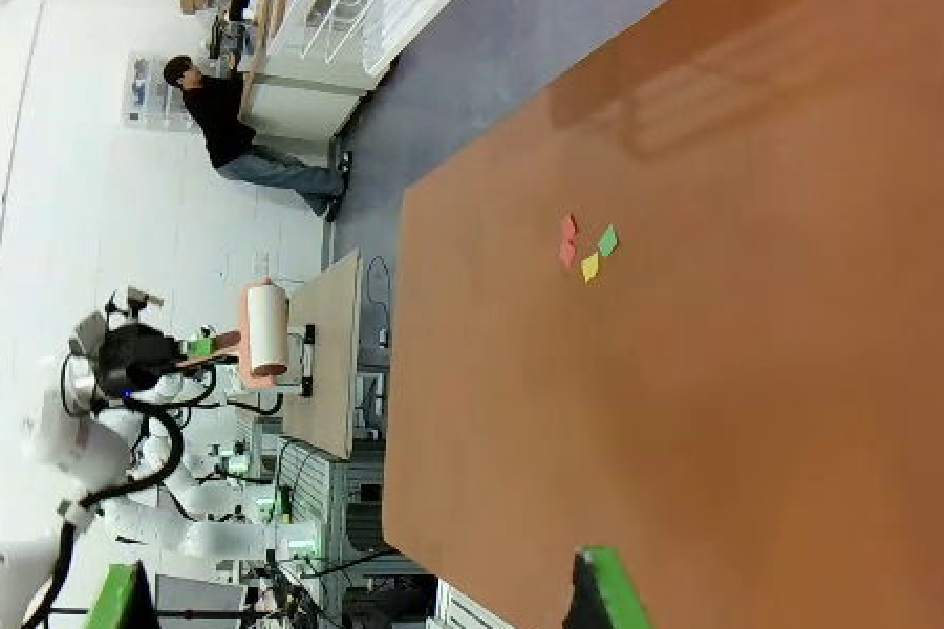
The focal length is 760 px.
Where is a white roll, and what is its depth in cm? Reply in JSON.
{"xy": [267, 300], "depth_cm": 89.0}
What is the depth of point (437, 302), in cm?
118.2
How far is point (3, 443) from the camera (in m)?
3.60
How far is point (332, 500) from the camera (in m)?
1.94
